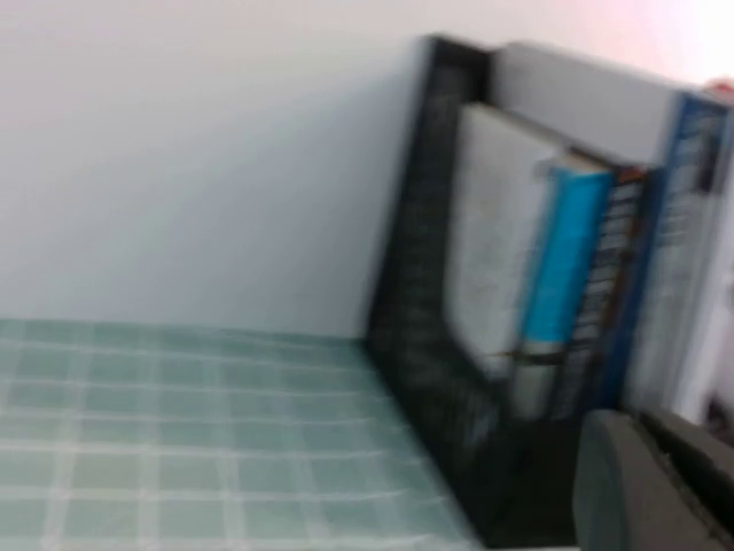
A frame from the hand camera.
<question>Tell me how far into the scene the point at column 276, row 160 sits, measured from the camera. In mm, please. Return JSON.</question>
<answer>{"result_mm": 559}</answer>
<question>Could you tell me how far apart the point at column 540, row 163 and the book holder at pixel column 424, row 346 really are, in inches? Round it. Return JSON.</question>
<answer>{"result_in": 7}</answer>
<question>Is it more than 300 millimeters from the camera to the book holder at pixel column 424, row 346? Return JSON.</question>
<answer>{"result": true}</answer>
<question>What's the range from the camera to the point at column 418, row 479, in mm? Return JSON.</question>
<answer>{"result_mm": 475}</answer>
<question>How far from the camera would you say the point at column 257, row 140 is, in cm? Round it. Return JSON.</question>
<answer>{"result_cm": 55}</answer>
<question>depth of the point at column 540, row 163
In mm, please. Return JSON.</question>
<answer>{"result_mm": 398}</answer>
